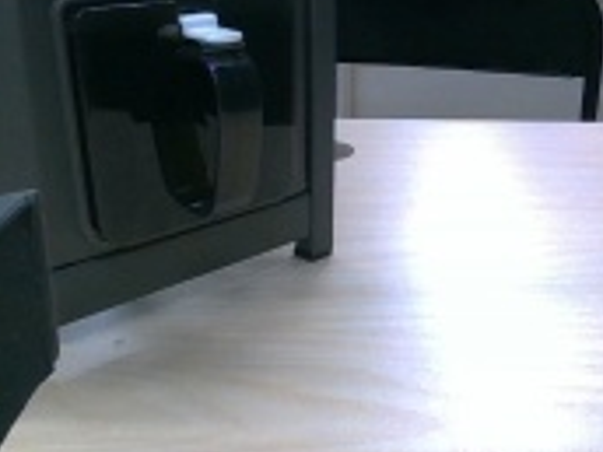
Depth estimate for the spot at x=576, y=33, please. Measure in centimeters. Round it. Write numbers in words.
Eighty-six centimetres
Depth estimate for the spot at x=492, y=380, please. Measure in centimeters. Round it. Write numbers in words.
Twenty-seven centimetres
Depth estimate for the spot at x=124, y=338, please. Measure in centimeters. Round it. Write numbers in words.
Thirty centimetres
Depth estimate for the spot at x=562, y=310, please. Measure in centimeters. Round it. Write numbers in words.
Thirty-one centimetres
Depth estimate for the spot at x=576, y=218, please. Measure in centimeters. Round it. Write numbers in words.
Forty-one centimetres
